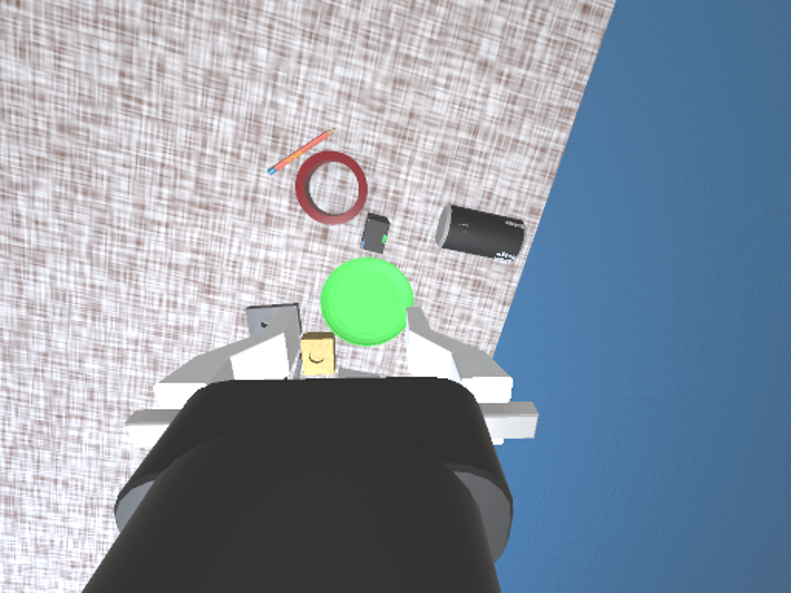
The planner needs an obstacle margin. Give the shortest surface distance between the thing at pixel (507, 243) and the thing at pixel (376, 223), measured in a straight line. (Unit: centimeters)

8.1

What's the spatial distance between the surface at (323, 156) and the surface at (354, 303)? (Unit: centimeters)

23.2

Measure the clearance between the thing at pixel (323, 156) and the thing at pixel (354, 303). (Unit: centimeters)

6.0

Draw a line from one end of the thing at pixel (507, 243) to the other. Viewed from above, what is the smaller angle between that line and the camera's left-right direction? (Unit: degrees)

12

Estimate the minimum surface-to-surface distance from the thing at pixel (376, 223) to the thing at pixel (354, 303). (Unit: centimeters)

2.5

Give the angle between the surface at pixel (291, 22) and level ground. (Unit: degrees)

0

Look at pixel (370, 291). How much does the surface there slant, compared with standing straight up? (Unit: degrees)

90

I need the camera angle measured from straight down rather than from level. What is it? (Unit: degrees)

17

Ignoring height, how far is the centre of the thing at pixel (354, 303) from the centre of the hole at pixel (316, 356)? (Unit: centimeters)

11.9

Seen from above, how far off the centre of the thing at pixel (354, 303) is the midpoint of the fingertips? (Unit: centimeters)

12.9

